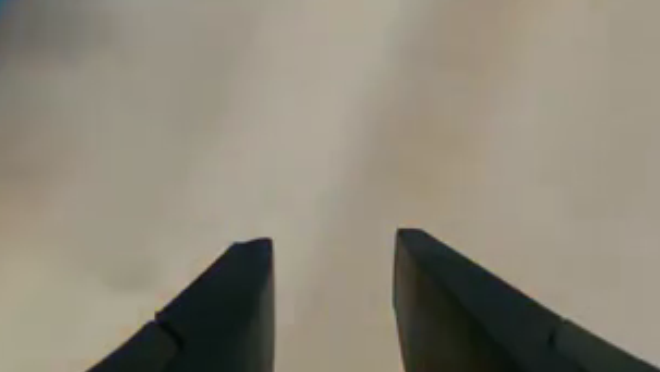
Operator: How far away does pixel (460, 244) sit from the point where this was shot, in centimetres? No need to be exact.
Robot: Approximately 28 cm.
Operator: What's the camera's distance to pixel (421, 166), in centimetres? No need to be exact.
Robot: Approximately 28 cm.
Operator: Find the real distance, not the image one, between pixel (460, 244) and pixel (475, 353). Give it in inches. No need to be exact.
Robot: Approximately 8 in.
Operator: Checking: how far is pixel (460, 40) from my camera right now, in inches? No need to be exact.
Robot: Approximately 12 in.
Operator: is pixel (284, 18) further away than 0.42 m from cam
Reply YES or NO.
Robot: NO.
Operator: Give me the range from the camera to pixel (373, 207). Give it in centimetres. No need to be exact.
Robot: Approximately 27 cm.
